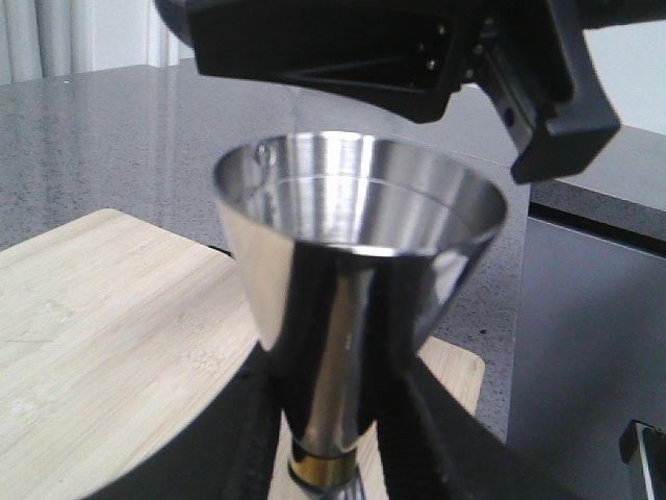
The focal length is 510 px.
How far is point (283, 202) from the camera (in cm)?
10.0
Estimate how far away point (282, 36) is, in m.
0.130
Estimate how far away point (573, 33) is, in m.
0.120
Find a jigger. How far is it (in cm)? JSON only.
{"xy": [357, 233], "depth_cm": 10.2}
